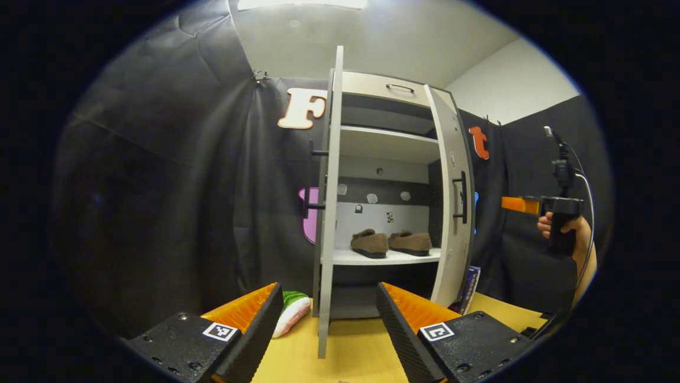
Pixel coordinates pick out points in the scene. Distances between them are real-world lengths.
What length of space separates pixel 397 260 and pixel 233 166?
777 mm

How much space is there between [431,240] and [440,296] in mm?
442

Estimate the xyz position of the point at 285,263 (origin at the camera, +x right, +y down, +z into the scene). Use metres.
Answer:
(-0.255, 0.381, 0.804)

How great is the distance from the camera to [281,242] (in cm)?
81.5

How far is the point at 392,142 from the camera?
676 millimetres

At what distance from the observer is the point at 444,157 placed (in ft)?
1.410

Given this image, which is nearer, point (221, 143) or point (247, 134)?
point (221, 143)

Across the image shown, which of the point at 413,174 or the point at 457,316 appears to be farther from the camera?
the point at 413,174

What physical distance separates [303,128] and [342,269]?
2.535 feet

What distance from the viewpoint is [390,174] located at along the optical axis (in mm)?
868

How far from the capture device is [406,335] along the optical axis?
6.5cm

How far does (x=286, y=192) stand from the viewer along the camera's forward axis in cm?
85.0

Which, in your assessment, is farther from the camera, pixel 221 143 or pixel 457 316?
pixel 221 143

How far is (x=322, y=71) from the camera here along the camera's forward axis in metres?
1.723

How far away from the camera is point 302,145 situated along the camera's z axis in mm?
885

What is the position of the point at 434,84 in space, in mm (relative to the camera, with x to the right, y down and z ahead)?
(1329, -1709, 2008)

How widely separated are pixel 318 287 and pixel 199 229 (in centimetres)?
42.7

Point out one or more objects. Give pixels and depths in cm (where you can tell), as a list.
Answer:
- shoe cabinet (389,182): 86.2 cm
- bench (354,353)
